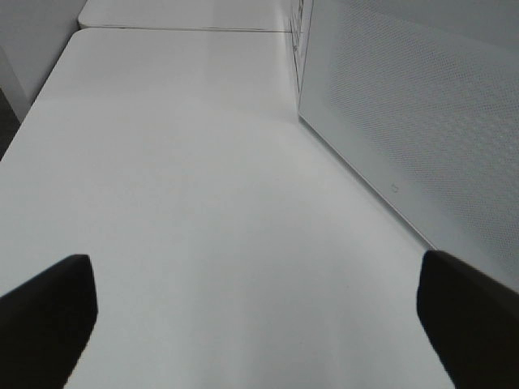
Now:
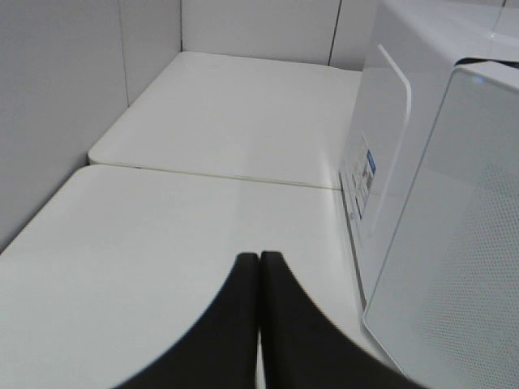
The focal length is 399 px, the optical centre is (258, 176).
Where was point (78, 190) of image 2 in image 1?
[78, 48]
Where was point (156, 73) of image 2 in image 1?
out of view
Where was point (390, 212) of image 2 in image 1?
[307, 28]
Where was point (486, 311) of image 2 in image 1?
[353, 74]
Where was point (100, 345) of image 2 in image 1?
[125, 140]
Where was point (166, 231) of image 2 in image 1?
[155, 72]
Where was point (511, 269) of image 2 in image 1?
[361, 42]
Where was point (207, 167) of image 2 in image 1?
[180, 23]
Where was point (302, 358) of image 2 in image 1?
on the gripper
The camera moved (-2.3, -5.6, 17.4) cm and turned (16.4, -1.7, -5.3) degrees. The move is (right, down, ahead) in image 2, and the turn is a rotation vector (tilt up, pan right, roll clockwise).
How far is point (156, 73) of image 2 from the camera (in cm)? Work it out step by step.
Match in image 1: out of view, so can't triangulate
Depth: about 89.9 cm
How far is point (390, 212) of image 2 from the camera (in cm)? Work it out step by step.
Match in image 1: (307, 28)
Lens distortion: small
Corrected for the turn = (307, 28) rotated by (-16.4, 1.7, 5.3) degrees = (324, 153)
Shift in x = 324 - 390 = -66 px
Pixels from centre = 324 - 258 = 66 px
Depth = (focal length * move right - pixels from centre * move ahead) / shift = (399 * (-2.3) - 66 * 17.4) / (-66) = (-917.7 - 1148.4) / (-66) = -2066.1 / (-66) = 31.3 cm
